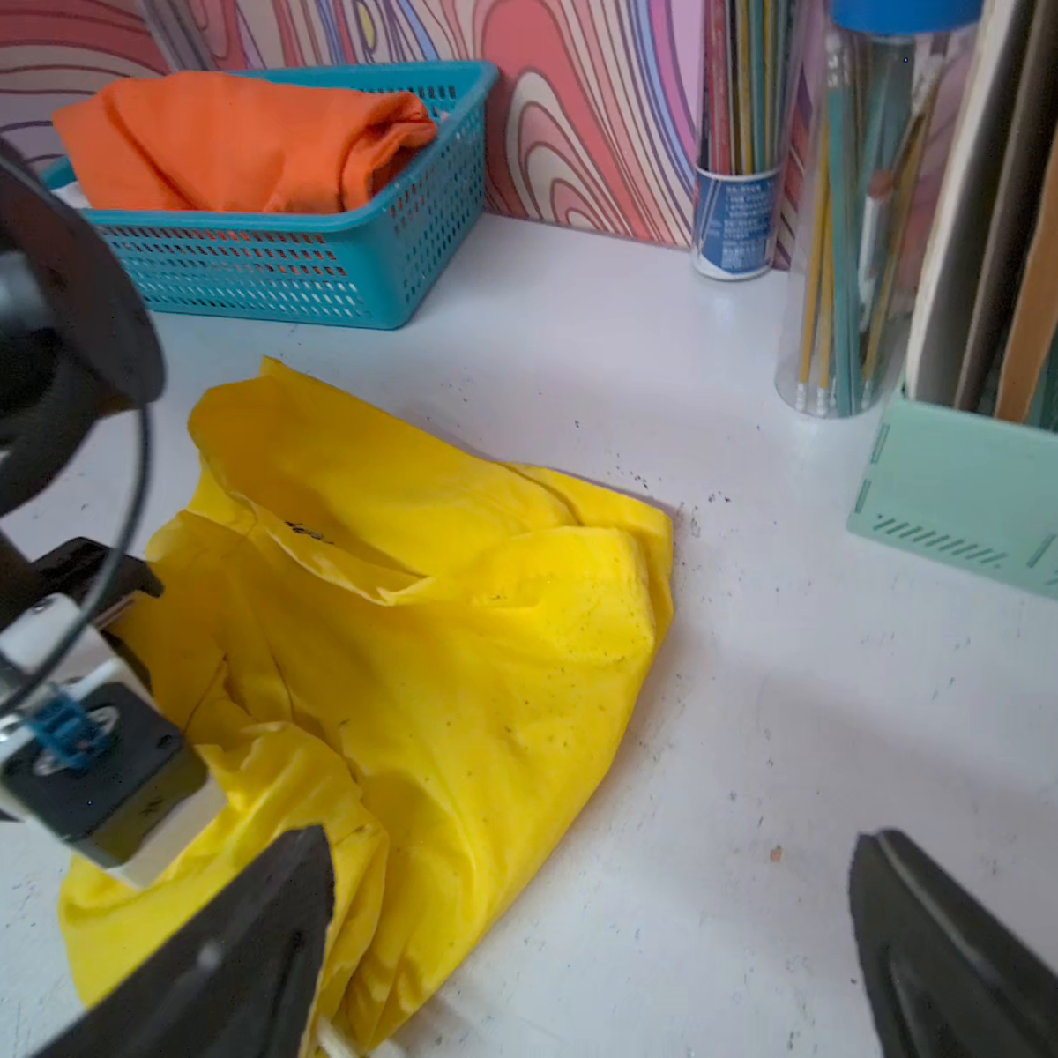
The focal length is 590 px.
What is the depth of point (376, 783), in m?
0.26
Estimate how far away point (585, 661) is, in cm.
28.4
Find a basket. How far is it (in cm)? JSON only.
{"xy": [346, 270], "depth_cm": 44.2}
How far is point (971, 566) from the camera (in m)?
0.30
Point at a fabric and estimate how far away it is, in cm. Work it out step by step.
Location: (187, 141)
Endpoints: (62, 138), (423, 146)
Span in the image = √((423 − 62)² + (146 − 138)²) = 361 px
Real span ≈ 28.0 cm
Depth = focal length × real span / span in the image = 590 × 28.0 / 361 = 45.8 cm
